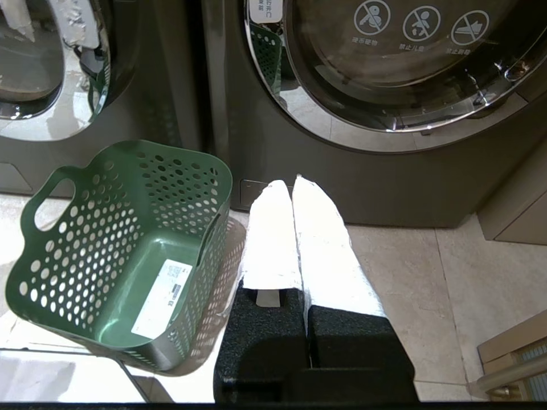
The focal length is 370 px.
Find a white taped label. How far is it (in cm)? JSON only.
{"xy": [153, 318], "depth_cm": 85.2}
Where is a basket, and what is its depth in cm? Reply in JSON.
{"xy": [141, 224], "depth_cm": 91.3}
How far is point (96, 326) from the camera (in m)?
0.809
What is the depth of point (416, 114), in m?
0.685
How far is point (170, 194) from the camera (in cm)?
85.9
